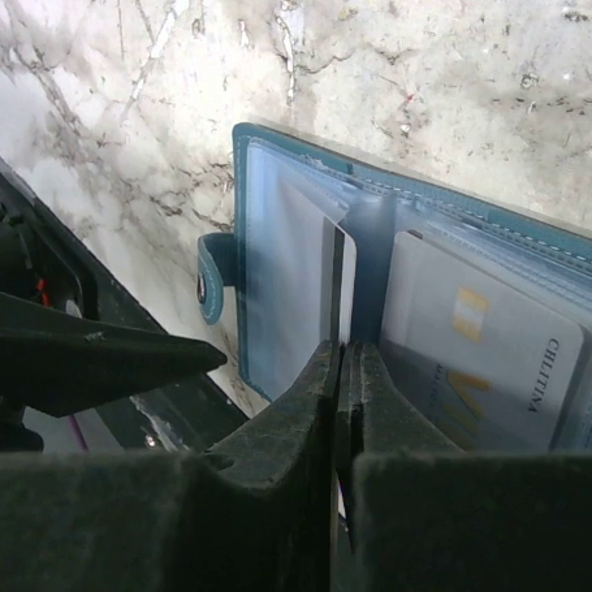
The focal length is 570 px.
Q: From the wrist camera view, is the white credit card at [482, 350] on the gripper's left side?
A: no
